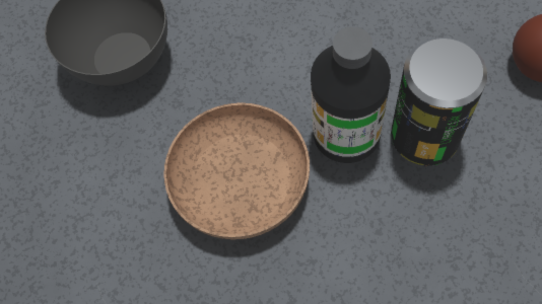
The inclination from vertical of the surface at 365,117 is 0 degrees.
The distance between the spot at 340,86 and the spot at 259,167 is 13.9 centimetres.
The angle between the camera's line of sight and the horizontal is 65 degrees.
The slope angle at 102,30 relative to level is 47 degrees.
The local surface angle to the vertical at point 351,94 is 34 degrees.
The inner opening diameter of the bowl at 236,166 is 12.6 centimetres.
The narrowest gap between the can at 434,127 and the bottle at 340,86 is 0.9 centimetres.
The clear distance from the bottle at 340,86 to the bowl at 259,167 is 1.4 centimetres.
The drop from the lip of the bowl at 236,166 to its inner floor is 2.9 centimetres.
